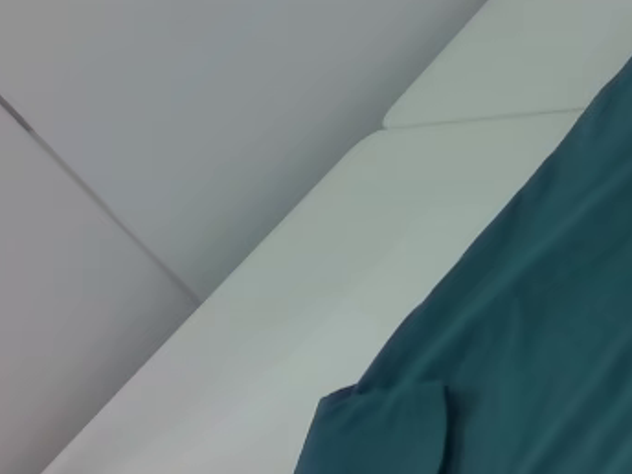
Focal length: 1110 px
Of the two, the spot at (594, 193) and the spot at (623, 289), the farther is the spot at (594, 193).
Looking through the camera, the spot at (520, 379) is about 51.9 centimetres away.
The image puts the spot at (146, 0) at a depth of 93.9 centimetres.
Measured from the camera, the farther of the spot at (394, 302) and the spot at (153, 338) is the spot at (153, 338).
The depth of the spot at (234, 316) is 85.9 centimetres.
